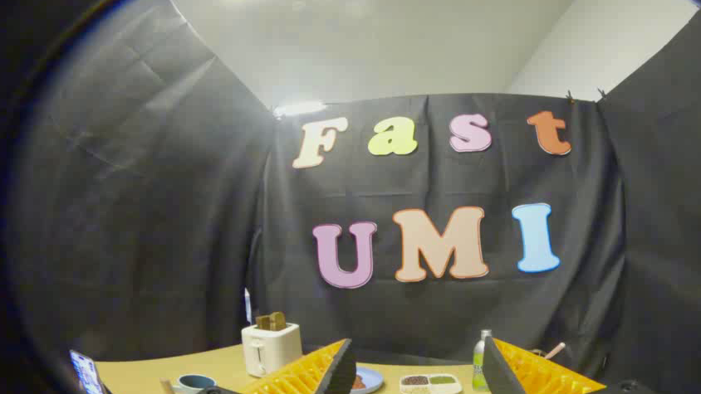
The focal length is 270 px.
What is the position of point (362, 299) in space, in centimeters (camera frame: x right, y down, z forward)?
(3.3, 47.2, 104.0)

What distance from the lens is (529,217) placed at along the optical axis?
86.8cm

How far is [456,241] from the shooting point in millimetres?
969

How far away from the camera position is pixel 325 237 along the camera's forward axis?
1.240 metres

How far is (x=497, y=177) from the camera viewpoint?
1011 mm

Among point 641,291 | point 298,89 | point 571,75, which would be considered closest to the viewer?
point 641,291

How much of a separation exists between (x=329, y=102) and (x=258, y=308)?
60.05 inches

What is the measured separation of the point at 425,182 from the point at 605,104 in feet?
3.143

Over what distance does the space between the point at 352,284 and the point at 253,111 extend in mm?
1363

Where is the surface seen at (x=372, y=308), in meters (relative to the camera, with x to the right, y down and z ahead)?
(0.070, 0.506, 1.006)

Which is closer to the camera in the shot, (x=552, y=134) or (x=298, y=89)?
(x=552, y=134)

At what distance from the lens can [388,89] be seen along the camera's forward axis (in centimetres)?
163.5

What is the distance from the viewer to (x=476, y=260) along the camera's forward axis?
0.904 m

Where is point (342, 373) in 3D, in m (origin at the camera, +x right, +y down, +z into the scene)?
(-0.010, 0.096, 0.106)

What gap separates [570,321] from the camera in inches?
23.89

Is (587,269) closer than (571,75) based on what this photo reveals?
Yes

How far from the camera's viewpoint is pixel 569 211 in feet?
2.568

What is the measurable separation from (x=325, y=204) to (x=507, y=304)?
0.955 meters

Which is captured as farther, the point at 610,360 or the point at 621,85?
the point at 621,85

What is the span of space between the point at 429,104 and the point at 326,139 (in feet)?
1.986

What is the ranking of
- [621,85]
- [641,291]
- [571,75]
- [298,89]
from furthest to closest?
[298,89], [571,75], [621,85], [641,291]

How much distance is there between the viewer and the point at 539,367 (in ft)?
0.239

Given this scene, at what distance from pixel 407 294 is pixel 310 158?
0.998 metres
